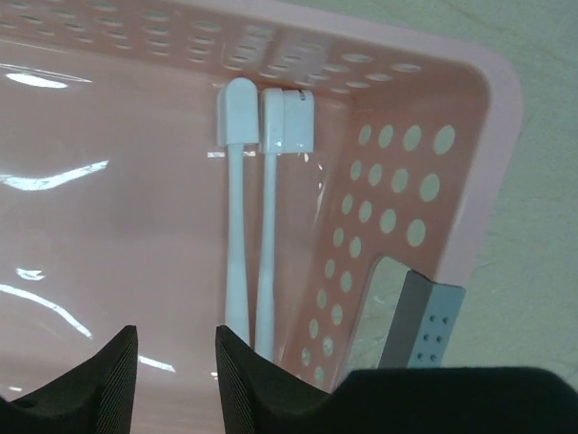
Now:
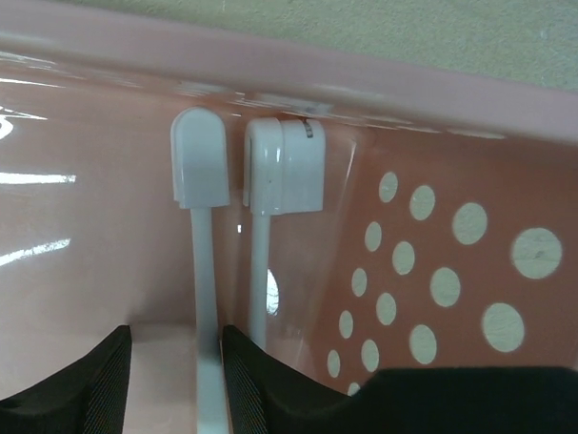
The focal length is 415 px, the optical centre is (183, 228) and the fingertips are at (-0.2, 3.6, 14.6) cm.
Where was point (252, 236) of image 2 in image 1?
[264, 171]
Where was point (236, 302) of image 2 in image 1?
[255, 227]
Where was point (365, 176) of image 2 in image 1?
[350, 132]
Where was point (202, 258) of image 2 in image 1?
[235, 189]
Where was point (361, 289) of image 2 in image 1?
[348, 208]
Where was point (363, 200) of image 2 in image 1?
[348, 148]
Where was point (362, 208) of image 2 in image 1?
[348, 153]
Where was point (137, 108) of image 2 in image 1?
[190, 87]
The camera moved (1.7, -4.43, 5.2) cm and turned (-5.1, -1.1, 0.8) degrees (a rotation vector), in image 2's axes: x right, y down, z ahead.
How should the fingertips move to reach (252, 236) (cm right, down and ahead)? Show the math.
Match in image 1: (264, 171)
Lens distortion: small
With the camera's turn undone = (264, 171) rotated by (5.1, 1.1, -0.8) degrees = (273, 131)
Shift in y = 131 − 236 = -105 px
Pixels from centre = 131 − 228 = -97 px
Depth = (focal length × move down − pixels from centre × move ahead) ÷ shift = (415 × (-4.43) − (-97) × 5.2) ÷ (-105) = (-1838.45 − (-504.4)) ÷ (-105) = -1334.05 ÷ (-105) = 12.7 cm
Right of the camera = (x − centre x) × depth ÷ focal length = (252 − 183) × 12.7 ÷ 415 = 2.1 cm
Down from the camera = (y − centre y) × depth ÷ focal length = (236 − 228) × 12.7 ÷ 415 = 0.2 cm
From the fingertips = (right, down, depth) − fingertips = (2.1, 0.2, 12.7) − (-0.2, 3.6, 14.6) = (2.3, -3.4, -1.9) cm
Between the fingers? no
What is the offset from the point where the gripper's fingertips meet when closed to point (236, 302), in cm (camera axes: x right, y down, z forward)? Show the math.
Match in image 1: (255, 227)
Lens distortion: small
With the camera's turn undone = (255, 227) rotated by (5.1, 1.1, -0.8) degrees = (263, 189)
Shift in y = 189 − 302 = -113 px
Pixels from centre = 189 − 228 = -39 px
Depth = (focal length × move down − pixels from centre × move ahead) ÷ shift = (415 × (-4.43) − (-39) × 5.2) ÷ (-113) = (-1838.45 − (-202.8)) ÷ (-113) = -1635.65 ÷ (-113) = 14.5 cm
Right of the camera = (x − centre x) × depth ÷ focal length = (236 − 183) × 14.5 ÷ 415 = 1.9 cm
Down from the camera = (y − centre y) × depth ÷ focal length = (302 − 228) × 14.5 ÷ 415 = 2.6 cm
From the fingertips = (right, down, depth) − fingertips = (1.9, 2.6, 14.5) − (-0.2, 3.6, 14.6) = (2.1, -1.0, -0.1) cm
Between the fingers? maybe
